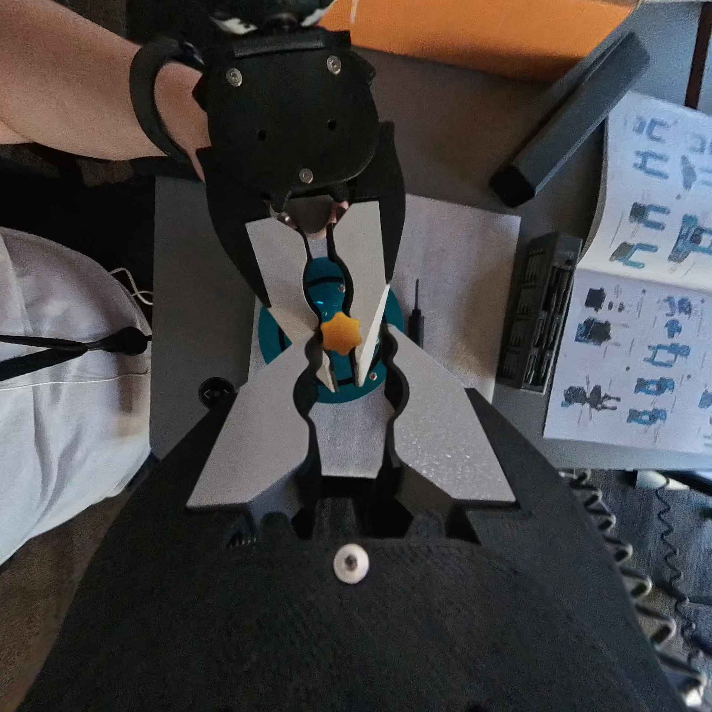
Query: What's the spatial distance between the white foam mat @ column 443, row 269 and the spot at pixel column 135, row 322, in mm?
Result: roughly 362 millimetres
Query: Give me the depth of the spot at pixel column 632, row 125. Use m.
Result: roughly 0.345 metres
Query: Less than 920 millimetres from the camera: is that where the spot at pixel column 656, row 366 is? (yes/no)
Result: yes
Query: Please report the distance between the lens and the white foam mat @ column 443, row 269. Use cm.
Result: roughly 33.3 centimetres
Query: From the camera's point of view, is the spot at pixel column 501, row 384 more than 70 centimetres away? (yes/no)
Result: no
